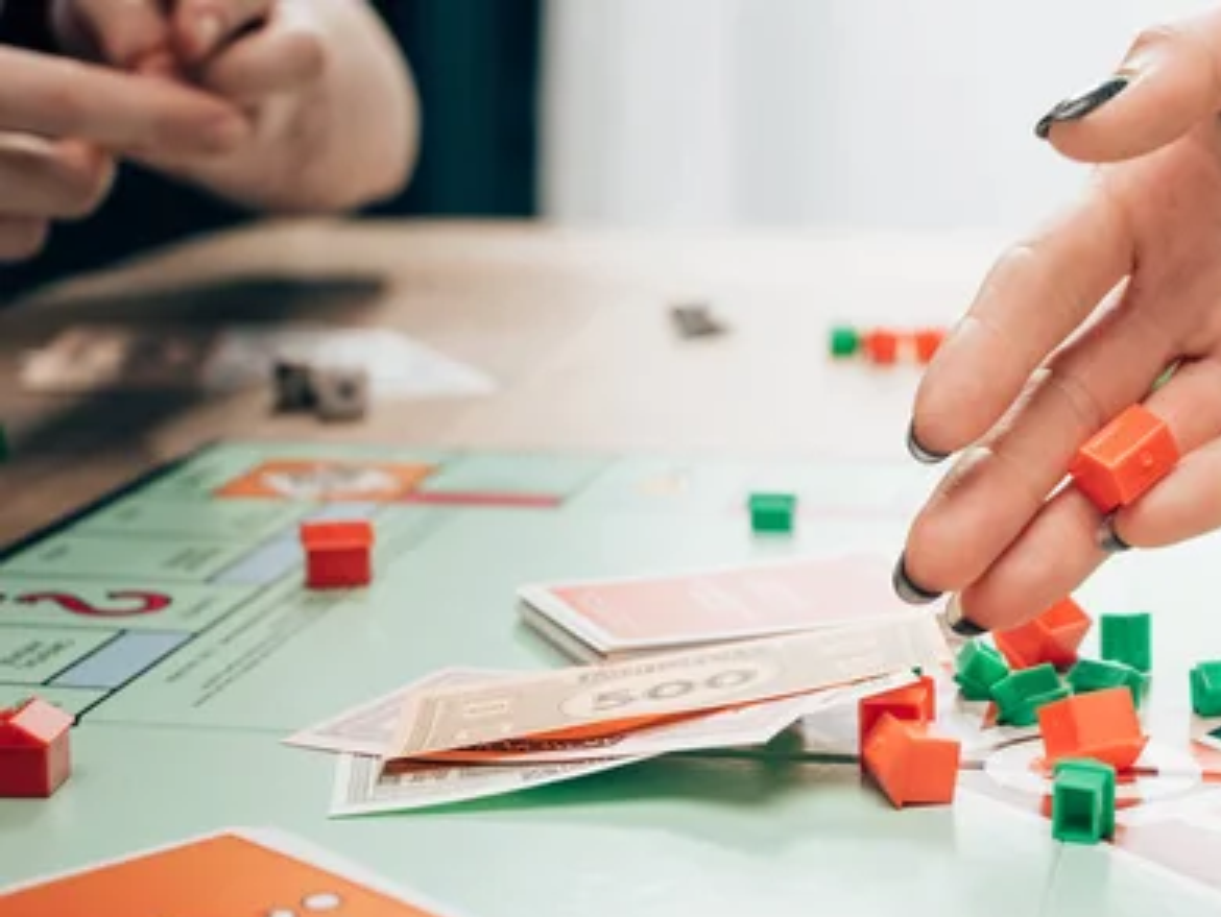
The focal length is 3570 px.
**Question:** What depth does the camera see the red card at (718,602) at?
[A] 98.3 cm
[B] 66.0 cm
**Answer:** B

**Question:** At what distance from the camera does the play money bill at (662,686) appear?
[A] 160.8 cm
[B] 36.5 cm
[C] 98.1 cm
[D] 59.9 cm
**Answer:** D

